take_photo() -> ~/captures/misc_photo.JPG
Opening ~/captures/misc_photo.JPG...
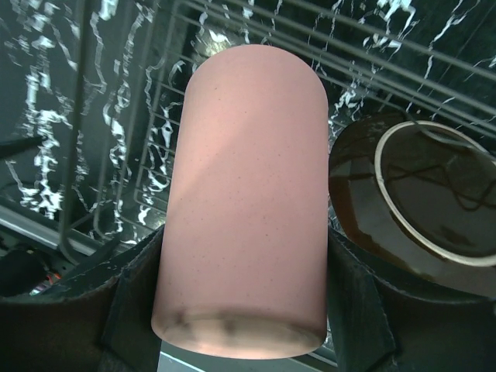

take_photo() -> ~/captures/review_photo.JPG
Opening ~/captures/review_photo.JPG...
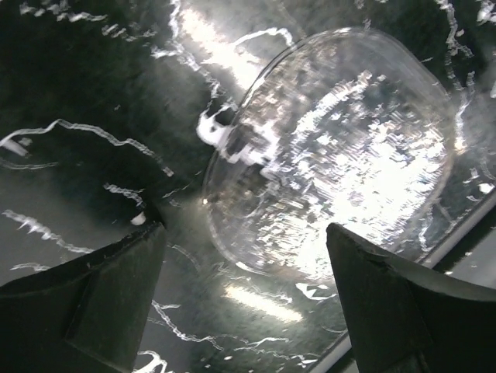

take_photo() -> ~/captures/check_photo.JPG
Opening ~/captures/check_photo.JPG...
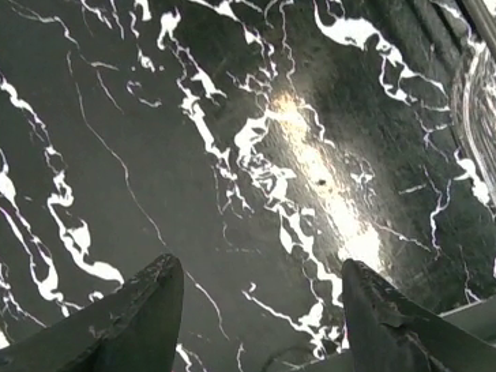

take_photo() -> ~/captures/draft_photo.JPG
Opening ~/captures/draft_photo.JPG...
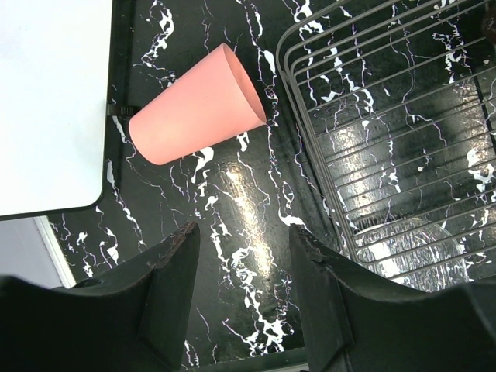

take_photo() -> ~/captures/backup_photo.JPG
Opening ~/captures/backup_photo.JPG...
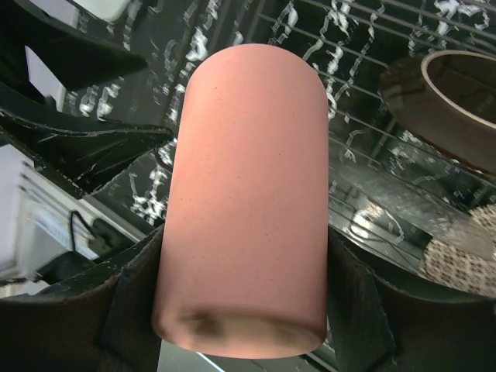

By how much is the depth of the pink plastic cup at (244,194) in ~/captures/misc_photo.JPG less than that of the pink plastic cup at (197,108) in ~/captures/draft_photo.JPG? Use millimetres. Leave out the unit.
178
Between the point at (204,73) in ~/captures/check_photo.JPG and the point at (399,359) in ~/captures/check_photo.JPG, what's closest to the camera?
point at (399,359) in ~/captures/check_photo.JPG
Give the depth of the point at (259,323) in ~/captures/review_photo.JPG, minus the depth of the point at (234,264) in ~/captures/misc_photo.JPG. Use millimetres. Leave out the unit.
114
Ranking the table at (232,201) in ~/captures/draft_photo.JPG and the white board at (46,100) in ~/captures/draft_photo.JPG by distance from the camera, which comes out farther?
table
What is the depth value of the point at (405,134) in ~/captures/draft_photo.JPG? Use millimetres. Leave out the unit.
338
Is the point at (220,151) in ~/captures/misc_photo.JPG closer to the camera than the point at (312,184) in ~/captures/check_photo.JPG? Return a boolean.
true
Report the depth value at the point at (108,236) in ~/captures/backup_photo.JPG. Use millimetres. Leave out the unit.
556
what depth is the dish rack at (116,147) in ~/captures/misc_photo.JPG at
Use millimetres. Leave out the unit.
347
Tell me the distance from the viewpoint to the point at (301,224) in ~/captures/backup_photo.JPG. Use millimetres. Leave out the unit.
109
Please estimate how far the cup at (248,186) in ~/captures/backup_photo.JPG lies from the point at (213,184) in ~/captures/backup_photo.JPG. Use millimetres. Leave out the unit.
13
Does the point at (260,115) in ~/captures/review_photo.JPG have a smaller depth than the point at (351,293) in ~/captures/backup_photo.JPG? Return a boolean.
false
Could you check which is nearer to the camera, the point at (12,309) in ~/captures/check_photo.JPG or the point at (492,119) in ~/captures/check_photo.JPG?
point at (492,119) in ~/captures/check_photo.JPG
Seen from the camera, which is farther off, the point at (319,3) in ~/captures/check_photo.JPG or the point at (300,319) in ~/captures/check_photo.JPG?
point at (300,319) in ~/captures/check_photo.JPG
